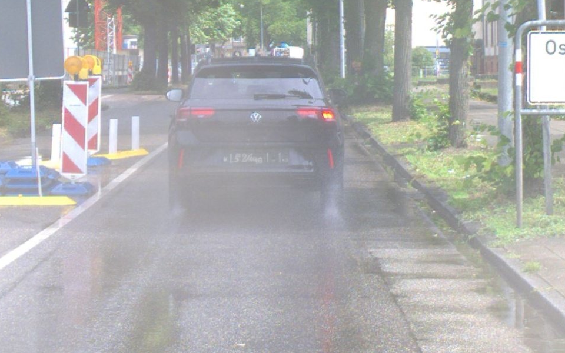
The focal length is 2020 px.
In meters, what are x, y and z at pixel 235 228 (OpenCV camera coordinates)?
(-0.45, 0.49, 19.23)

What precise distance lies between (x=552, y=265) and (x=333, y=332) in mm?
5621

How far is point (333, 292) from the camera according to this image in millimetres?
19302

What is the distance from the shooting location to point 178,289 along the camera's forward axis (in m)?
22.9

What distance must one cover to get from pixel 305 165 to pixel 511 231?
9.97 ft

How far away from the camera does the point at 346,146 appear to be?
19302 millimetres

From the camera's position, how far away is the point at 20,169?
22.8 m

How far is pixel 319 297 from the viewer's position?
19.2 meters

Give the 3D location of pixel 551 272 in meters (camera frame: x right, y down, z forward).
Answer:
(1.83, 0.65, 13.80)

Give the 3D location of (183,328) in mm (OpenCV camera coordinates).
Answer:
(-937, 1434, 19163)

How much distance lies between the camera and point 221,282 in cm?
1939

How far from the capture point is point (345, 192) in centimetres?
1924

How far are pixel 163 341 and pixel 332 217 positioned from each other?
4096 mm

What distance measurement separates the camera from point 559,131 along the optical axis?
1870 cm

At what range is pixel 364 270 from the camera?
54.9 ft
